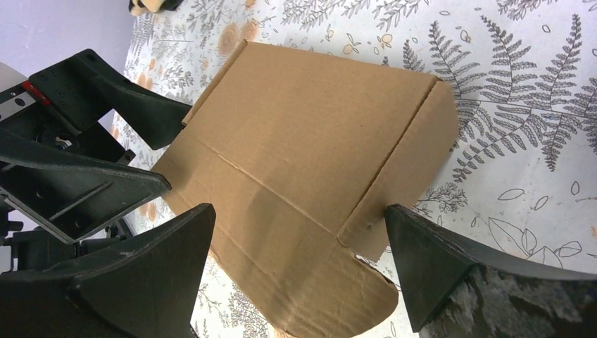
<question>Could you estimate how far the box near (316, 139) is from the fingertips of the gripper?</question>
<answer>40 millimeters</answer>
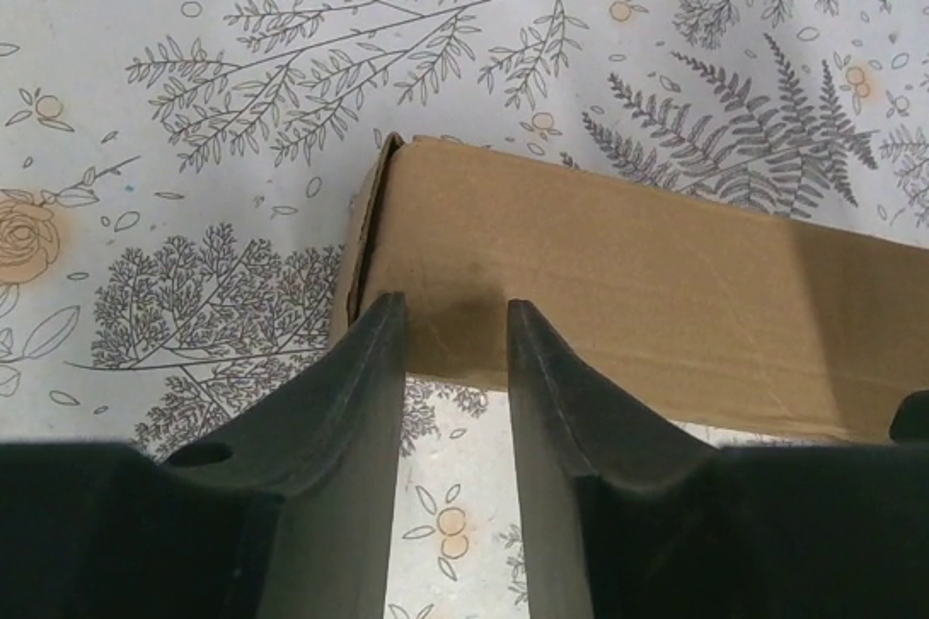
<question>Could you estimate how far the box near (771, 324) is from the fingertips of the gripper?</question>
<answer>78 millimeters</answer>
